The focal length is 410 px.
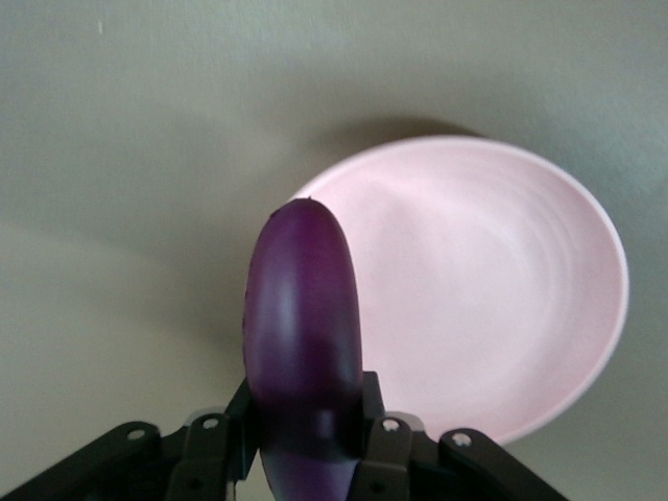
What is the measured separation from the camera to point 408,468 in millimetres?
97

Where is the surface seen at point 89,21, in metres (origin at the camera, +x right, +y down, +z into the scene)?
(-0.112, -0.106, 0.182)

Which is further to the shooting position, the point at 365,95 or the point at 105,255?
the point at 105,255

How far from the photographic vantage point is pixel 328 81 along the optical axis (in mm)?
189

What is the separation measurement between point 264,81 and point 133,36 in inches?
2.46

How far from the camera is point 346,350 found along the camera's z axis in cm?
12.0

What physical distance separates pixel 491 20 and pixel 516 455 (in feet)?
0.905

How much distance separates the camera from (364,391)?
14.0cm

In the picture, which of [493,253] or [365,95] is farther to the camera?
[493,253]

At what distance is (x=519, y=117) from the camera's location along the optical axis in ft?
0.631

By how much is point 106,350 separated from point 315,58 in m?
0.220

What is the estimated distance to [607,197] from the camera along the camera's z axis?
207mm

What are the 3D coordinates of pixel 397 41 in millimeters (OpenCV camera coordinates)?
(27, -96, 181)

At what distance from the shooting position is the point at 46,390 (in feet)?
0.912

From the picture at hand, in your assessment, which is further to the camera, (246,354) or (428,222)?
(428,222)

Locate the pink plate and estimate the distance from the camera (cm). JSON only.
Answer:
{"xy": [490, 293], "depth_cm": 22.8}

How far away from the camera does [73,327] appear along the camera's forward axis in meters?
0.254

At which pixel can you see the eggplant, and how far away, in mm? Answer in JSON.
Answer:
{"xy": [303, 334], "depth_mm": 113}

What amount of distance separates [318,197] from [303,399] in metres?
0.102
